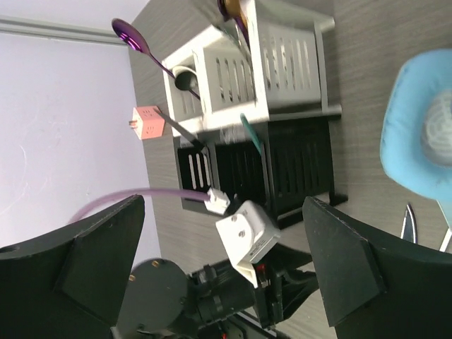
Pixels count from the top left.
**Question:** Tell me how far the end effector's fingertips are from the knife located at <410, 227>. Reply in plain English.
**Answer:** The separation between the fingertips and the knife located at <410, 227> measures 24.7 centimetres.

